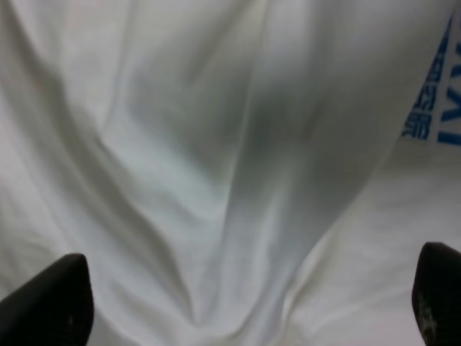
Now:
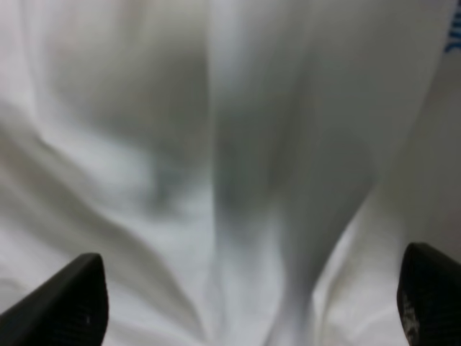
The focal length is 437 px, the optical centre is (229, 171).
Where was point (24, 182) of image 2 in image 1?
[86, 166]
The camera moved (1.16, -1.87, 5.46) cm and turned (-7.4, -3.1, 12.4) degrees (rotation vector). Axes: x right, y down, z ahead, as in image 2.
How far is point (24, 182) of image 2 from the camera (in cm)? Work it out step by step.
Match in image 1: (86, 166)
Lens distortion: small
Without the rotation = (86, 166) rotated by (7.4, 3.1, -12.4) degrees = (107, 138)
Disparity in x = 107 - 24 = 83 px
Pixels from centre = 107 - 229 = -122 px
Depth = (focal length * move right - pixels from centre * move ahead) / disparity = (437 * 1.16 - (-122) * 5.46) / 83 = (506.92 - (-666.12)) / 83 = 1173.04 / 83 = 14.1 cm
